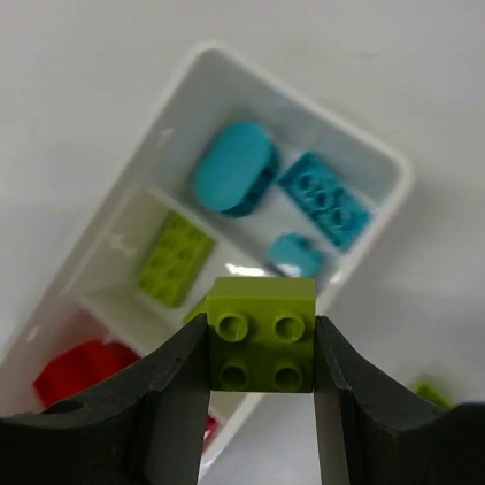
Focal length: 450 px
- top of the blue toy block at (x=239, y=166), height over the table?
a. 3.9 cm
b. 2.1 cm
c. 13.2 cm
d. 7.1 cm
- a. 3.9 cm
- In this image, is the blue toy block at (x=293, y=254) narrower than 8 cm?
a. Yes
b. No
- a. Yes
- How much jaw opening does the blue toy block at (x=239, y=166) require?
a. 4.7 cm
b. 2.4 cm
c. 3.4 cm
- a. 4.7 cm
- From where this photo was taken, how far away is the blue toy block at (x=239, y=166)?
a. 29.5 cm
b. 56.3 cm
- a. 29.5 cm
